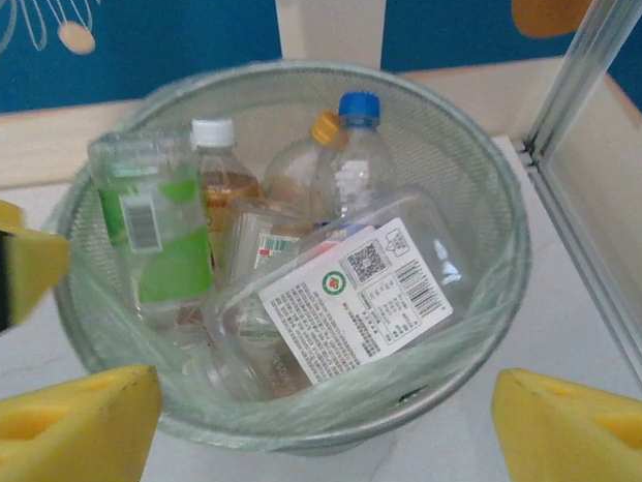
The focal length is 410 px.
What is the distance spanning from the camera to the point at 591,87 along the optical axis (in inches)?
21.19

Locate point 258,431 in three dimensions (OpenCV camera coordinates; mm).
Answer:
(-25, 77, 163)

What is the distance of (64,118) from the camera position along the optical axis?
0.535 meters

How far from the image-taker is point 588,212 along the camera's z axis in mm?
571

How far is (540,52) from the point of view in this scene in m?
0.532

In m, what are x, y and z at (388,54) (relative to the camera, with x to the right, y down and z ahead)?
(0.085, -0.236, 0.511)

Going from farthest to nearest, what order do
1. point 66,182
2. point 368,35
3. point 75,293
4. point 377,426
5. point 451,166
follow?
point 66,182, point 368,35, point 451,166, point 75,293, point 377,426

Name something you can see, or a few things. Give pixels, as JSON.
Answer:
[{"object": "clear plastic pack", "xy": [354, 308]}]

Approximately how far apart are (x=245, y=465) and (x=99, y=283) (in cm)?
26.9

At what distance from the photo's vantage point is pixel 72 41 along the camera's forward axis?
455 mm

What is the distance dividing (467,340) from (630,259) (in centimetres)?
45.7

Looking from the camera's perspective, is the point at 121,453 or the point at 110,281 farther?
the point at 110,281

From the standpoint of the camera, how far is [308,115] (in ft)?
1.083

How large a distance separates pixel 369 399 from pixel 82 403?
0.414 feet

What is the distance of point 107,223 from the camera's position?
235mm

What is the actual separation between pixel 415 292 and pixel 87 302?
0.561 feet

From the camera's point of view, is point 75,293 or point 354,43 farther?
point 354,43

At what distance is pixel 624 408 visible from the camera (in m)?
0.071
